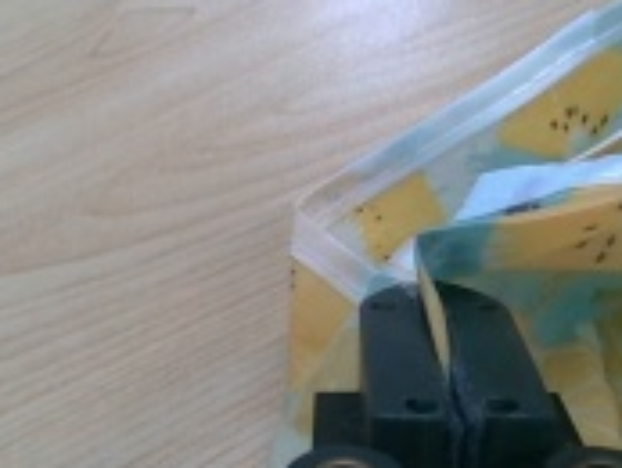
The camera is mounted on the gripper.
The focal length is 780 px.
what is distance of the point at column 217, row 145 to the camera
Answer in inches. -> 8
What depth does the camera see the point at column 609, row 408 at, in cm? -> 13
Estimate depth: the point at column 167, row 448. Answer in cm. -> 15
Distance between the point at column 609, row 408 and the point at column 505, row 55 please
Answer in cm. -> 11
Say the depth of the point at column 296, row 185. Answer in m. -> 0.19
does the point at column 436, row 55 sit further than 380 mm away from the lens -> no
